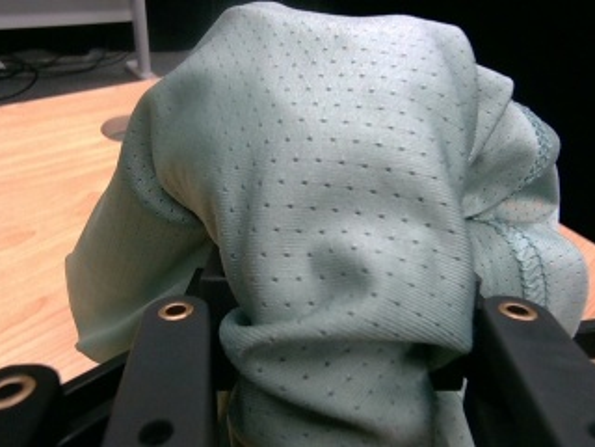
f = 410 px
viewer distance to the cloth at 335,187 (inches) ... 2.9
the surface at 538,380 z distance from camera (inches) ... 2.3
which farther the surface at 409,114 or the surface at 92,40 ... surface at 92,40
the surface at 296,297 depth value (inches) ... 2.8
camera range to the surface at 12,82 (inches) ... 62.3
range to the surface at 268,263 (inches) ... 2.8
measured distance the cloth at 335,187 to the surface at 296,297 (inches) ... 0.8
